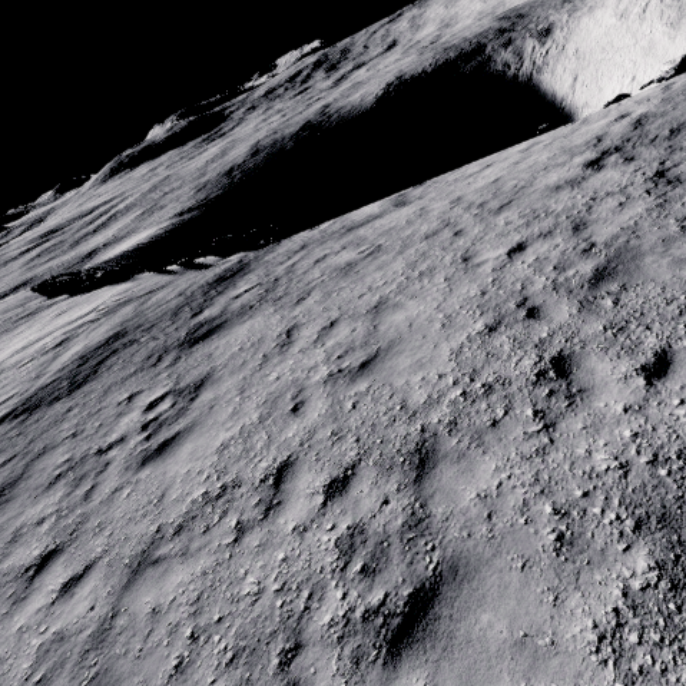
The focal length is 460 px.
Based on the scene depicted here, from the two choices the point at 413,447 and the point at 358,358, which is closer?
the point at 413,447

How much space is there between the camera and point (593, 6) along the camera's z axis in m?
70.1

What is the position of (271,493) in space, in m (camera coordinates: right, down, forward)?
(-0.99, 2.05, 6.50)

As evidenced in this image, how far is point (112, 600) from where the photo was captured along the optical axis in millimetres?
6178

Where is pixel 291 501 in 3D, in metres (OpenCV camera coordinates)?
(-0.68, 2.07, 6.22)

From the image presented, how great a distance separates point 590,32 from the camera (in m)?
67.7

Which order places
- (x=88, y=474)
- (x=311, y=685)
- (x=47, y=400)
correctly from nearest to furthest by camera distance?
(x=311, y=685), (x=88, y=474), (x=47, y=400)

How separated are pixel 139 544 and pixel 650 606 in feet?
20.3

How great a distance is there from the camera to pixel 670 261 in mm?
6793

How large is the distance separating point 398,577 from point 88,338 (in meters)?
15.4

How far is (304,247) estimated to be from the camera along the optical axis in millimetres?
14888

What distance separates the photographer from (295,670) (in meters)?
4.53

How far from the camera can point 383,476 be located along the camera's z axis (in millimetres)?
5908

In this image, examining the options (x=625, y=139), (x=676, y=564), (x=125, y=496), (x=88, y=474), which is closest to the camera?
(x=676, y=564)

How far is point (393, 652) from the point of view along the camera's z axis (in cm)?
430

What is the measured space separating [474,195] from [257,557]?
1031 cm

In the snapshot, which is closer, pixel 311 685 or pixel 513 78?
pixel 311 685

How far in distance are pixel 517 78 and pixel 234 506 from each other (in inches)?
3552

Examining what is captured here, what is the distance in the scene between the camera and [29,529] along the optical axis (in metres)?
8.29

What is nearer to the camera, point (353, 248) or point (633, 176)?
point (633, 176)

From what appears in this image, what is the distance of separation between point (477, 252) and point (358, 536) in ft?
21.0

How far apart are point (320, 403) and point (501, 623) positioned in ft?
13.8

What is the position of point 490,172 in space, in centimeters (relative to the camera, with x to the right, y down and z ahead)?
(443, -515, 1342)
